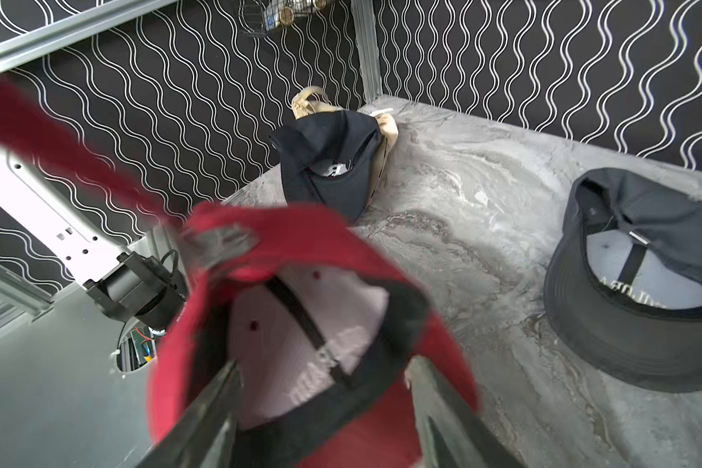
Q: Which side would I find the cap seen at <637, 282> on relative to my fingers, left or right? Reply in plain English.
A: Right, no doubt.
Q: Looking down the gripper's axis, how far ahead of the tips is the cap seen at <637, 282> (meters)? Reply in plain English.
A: It's 0.204 m.
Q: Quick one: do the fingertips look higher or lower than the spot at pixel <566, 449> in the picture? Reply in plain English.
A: In the picture, the fingertips appear higher than the spot at pixel <566, 449>.
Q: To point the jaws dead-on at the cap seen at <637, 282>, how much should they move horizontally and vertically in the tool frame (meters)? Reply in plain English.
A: Move the gripper 0.372 m to the right and 0.124 m down.
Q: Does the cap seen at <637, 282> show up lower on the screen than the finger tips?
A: No.
